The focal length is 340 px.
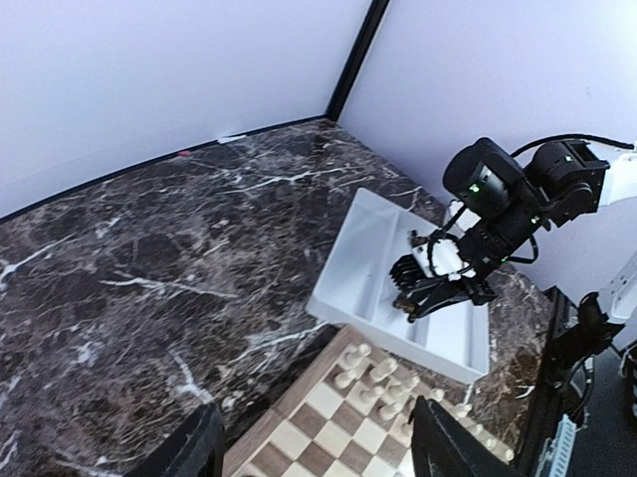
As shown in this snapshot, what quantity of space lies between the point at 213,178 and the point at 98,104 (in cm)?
22.2

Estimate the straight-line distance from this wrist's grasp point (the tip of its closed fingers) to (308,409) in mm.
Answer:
247

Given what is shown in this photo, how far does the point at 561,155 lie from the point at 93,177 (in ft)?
2.11

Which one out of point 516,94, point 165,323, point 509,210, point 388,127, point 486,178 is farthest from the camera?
point 388,127

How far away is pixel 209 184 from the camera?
0.53m

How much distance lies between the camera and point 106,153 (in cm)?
46.2

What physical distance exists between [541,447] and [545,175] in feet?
1.31

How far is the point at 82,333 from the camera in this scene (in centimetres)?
30.4

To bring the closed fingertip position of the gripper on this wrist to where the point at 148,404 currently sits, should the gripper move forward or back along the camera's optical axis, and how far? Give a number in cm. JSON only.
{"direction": "forward", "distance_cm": 19.2}

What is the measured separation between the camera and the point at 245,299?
0.41m

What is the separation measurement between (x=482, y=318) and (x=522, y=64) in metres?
0.52

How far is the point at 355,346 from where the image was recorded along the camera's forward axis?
1.253ft

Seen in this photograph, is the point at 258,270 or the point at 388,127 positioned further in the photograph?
the point at 388,127

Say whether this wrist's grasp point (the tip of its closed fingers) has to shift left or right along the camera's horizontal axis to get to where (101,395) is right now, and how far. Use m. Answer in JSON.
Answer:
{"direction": "left", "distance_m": 0.209}

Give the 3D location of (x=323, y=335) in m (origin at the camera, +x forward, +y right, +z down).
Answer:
(0.407, 0.017, 0.117)

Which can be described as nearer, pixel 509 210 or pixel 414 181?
pixel 509 210

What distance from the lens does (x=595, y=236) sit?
1.886 ft

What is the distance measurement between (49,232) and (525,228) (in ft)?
1.92

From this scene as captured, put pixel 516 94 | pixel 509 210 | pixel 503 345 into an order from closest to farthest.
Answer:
pixel 509 210 → pixel 503 345 → pixel 516 94

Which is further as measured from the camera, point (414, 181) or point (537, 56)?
point (414, 181)

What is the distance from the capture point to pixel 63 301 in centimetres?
31.7

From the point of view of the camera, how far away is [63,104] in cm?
35.1

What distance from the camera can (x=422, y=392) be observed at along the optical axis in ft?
1.19

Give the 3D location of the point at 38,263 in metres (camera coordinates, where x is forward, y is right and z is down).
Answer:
(0.331, -0.337, 0.030)

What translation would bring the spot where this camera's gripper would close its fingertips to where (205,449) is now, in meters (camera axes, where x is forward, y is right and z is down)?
(-0.026, -0.027, -0.005)

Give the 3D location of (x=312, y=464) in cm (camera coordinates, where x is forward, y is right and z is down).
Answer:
(27.2, 0.2, 21.0)

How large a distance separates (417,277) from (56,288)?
16.13 inches
